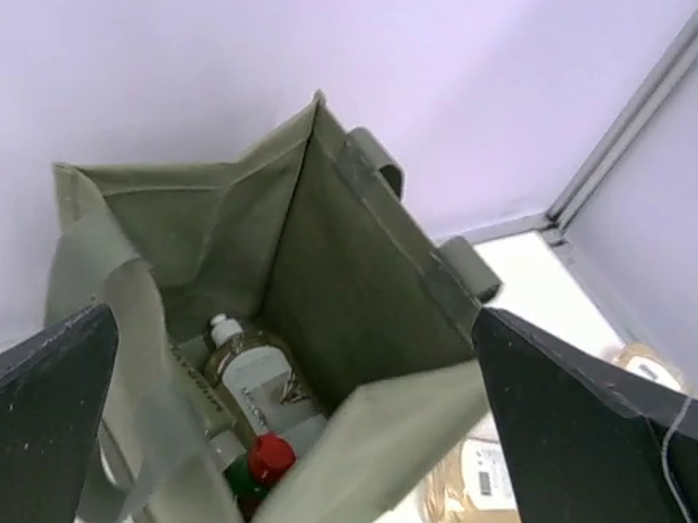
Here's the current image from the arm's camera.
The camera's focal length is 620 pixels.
As seen in the photo, which lies farther from the camera: the spot at pixel 684,329 or the spot at pixel 24,115?
Answer:
the spot at pixel 684,329
Estimate the true distance between the spot at pixel 684,329 and the spot at pixel 58,511. In centimeters, please. Roughly is fine.
Answer:
about 87 centimetres
The spot at pixel 155,65 — depth, in centimeters? Roughly is fine.
Answer:
about 43 centimetres
Compared with the spot at pixel 147,34, is the spot at pixel 48,509 farther from the camera?
Answer:
nope
Using depth, how far is the spot at pixel 147,34 from the spot at pixel 48,509, in centimeters? Roughly is fine.
Answer:
about 37 centimetres
